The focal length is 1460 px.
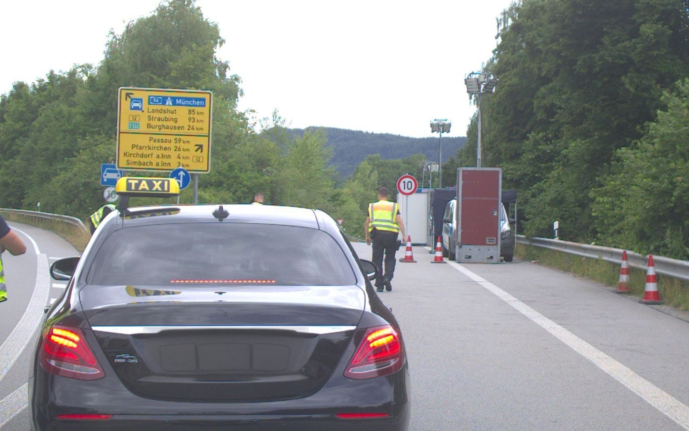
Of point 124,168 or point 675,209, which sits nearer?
point 675,209

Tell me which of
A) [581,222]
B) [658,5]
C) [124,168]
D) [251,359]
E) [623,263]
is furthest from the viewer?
[124,168]

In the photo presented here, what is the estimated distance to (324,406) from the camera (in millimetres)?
6321

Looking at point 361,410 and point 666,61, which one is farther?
point 666,61

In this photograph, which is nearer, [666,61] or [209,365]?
[209,365]

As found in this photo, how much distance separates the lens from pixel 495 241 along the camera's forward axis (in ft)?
136

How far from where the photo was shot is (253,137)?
2532 inches

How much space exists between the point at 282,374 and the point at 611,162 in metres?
38.4

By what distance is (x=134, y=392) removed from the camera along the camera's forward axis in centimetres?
625

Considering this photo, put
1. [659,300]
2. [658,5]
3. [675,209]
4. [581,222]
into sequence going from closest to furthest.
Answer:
1. [659,300]
2. [675,209]
3. [658,5]
4. [581,222]

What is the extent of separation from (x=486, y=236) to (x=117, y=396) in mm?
35471

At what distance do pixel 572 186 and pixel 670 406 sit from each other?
126 feet

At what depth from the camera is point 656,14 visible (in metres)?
40.5

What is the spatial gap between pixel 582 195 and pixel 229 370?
138 feet

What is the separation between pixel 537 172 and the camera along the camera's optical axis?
58730 mm

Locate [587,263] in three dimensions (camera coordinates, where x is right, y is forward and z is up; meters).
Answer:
(5.95, 35.83, -1.17)

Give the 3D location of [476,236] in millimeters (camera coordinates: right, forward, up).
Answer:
(3742, 41420, -572)

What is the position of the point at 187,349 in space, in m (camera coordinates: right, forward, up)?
(-0.68, 6.33, -0.58)

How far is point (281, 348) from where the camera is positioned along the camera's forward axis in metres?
6.39

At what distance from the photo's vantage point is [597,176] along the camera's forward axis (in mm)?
43754

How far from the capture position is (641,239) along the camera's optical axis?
29763 millimetres

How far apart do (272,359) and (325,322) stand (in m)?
0.29

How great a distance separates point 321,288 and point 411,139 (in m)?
35.6
